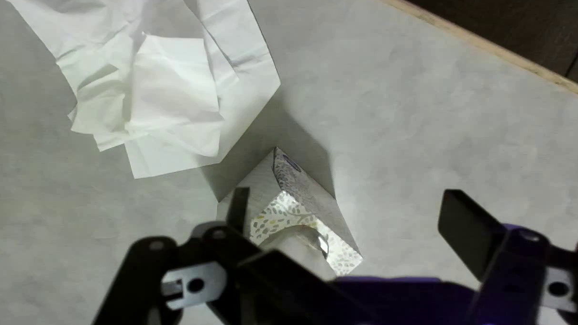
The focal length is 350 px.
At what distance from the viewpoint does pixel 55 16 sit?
34.2 centimetres

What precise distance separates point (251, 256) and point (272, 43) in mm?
340

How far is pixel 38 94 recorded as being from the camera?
403 mm

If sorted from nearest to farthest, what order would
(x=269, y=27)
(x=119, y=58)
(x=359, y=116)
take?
1. (x=119, y=58)
2. (x=269, y=27)
3. (x=359, y=116)

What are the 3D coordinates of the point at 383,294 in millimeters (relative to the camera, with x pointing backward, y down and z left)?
(-91, 34, -24)

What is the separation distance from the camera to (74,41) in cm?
38.4

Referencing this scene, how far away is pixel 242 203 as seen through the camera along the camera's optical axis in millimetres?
140

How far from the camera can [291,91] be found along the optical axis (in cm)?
41.6

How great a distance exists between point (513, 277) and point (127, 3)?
39.5cm

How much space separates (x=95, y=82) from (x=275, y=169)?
0.23 m

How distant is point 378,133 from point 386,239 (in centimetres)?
15.5

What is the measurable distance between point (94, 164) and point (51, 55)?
0.13 meters

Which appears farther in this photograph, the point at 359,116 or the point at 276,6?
the point at 359,116

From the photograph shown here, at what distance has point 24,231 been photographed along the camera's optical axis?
0.46m

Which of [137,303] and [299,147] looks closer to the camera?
[137,303]

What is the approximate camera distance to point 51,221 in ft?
1.50

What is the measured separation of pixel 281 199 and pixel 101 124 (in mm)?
213

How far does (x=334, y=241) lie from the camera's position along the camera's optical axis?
1.108ft

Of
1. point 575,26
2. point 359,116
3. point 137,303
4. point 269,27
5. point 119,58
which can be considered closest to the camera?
point 137,303

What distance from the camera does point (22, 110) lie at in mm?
409

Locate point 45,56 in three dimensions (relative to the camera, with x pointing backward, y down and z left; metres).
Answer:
(-0.390, -0.119, 0.274)

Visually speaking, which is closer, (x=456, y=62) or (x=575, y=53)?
(x=456, y=62)

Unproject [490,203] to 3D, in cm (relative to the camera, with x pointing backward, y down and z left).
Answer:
(-48.3, 5.6, -27.3)
